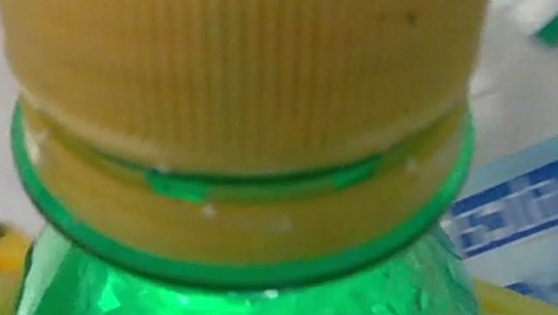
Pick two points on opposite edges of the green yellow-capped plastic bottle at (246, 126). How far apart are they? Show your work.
Actual size ≈ 4.8 cm
Edges: (14, 126), (469, 126)
Size in the image = 469 − 14 = 455 px
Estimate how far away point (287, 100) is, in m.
0.053
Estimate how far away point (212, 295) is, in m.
0.061
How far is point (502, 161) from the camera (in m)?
0.185
